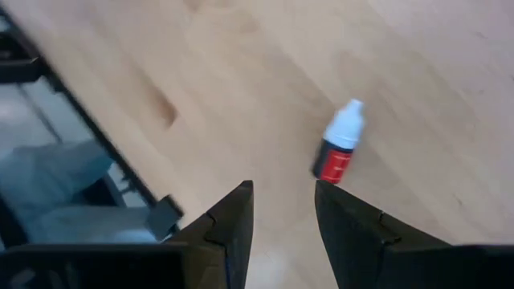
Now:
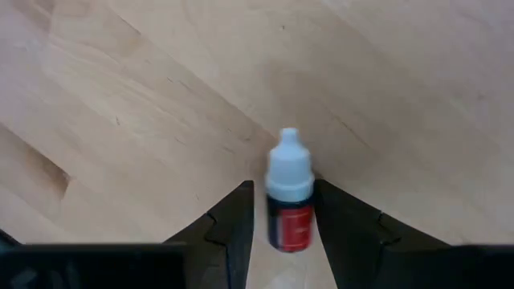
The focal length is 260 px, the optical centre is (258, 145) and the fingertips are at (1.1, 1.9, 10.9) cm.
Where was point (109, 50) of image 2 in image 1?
[233, 31]
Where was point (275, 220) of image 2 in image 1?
[323, 156]
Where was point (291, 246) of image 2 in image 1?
[327, 178]
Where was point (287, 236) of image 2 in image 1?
[327, 169]
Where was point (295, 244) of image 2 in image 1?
[331, 177]
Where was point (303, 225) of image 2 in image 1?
[341, 166]
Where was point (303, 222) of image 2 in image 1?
[342, 164]
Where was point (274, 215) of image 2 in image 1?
[323, 153]
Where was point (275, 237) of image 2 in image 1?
[319, 167]
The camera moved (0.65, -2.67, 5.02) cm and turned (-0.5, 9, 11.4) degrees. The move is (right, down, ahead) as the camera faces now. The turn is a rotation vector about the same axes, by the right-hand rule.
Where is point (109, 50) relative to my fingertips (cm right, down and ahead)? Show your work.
Same point in image 1: (233, 31)
Lens distortion: small
With the camera's turn undone = (233, 31) rotated by (0.5, -9, -11.4) degrees = (167, 36)
Disparity in x = 167 - 109 = 58 px
Pixels from centre = 167 - 258 = -91 px
Depth = (focal length · move right - pixels from centre · move ahead) / disparity = (260 · 0.65 - (-91) · 5.02) / 58 = (169 - (-456.82)) / 58 = 625.82 / 58 = 10.8 cm
Right of the camera = (x - centre x) · depth / focal length = (109 - 258) · 10.8 / 260 = -6.2 cm
Down from the camera = (y - centre y) · depth / focal length = (50 - 145) · 10.8 / 260 = -3.9 cm
From the fingertips = (right, down, depth) - fingertips = (-6.2, -3.9, 10.8) - (1.1, 1.9, 10.9) = (-7.3, -5.8, -0.1) cm
Between the fingers? no
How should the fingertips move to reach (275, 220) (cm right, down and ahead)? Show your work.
Same point in image 1: (323, 156)
Lens distortion: small
With the camera's turn undone = (323, 156) rotated by (0.5, -9, -11.4) degrees = (282, 145)
Disparity in y = 145 - 220 = -75 px
Pixels from centre = 145 - 145 = 0 px
Depth = (focal length · move down - pixels from centre · move ahead) / disparity = (260 · (-2.67) - 0 · 5.02) / (-75) = (-694.2 - 0) / (-75) = -694.2 / (-75) = 9.3 cm
Right of the camera = (x - centre x) · depth / focal length = (275 - 258) · 9.3 / 260 = 0.6 cm
Down from the camera = (y - centre y) · depth / focal length = (220 - 145) · 9.3 / 260 = 2.7 cm
From the fingertips = (right, down, depth) - fingertips = (0.6, 2.7, 9.3) - (1.1, 1.9, 10.9) = (-0.5, 0.8, -1.6) cm
Between the fingers? yes
